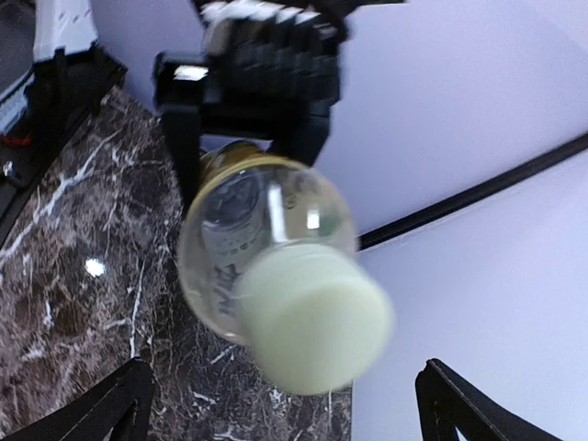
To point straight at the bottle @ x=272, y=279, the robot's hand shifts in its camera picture up.
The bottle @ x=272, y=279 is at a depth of 58 mm.
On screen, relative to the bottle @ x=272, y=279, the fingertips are lower.
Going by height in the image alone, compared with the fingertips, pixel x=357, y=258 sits higher.
